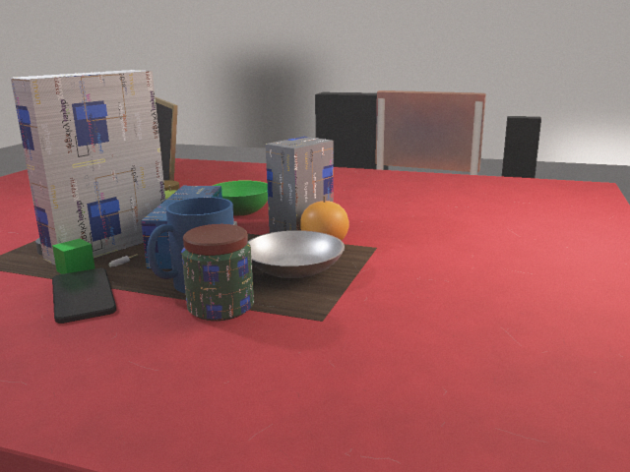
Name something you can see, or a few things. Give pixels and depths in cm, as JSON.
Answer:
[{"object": "jar", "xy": [218, 271], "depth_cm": 67.3}, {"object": "box", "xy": [91, 156], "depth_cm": 86.6}]

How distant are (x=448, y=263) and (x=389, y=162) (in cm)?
155.0

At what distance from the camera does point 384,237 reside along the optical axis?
0.978 metres

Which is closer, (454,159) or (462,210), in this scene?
(462,210)

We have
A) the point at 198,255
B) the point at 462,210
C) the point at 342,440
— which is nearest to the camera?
the point at 342,440

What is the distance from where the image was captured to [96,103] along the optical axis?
2.808ft

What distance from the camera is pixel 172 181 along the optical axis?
1133 mm

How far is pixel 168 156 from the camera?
3.836 ft

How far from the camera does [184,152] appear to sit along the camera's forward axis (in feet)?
18.350

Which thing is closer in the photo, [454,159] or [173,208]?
[173,208]

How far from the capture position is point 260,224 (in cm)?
105.4

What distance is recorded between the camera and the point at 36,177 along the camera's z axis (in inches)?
33.06

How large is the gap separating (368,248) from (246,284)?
28.6 cm

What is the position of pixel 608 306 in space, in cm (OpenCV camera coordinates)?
(36.6, 8.8, 72.2)

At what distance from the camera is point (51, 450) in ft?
1.592

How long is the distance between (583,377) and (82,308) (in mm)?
577

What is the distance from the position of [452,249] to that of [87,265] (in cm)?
55.7

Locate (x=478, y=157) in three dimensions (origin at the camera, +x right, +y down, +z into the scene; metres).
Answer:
(0.628, -0.300, 2.218)
